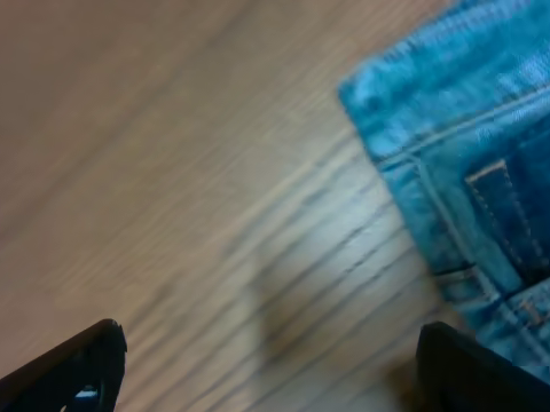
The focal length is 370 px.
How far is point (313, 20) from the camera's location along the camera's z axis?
162 mm

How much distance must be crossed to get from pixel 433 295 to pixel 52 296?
0.634ft

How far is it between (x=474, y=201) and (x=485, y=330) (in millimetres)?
46

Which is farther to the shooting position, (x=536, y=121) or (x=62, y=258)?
(x=62, y=258)

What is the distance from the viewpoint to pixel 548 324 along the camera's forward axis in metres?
0.12

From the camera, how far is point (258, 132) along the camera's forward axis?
0.550 feet

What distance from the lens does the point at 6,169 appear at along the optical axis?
220 millimetres

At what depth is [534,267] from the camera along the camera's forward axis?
0.413 ft

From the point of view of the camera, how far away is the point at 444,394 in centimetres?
8.3

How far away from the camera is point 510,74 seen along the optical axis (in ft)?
0.40

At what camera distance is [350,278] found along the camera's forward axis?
0.15 metres

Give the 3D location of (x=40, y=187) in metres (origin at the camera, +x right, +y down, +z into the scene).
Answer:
(-0.134, -0.011, 0.210)

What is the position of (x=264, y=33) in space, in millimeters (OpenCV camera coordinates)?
(-5, -79, 170)

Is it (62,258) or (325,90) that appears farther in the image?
(62,258)

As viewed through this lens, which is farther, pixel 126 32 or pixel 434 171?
pixel 126 32

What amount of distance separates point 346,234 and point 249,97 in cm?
7.6

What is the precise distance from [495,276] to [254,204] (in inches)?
3.81

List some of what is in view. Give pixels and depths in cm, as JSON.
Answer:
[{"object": "jeans", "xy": [549, 172], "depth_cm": 12.3}]
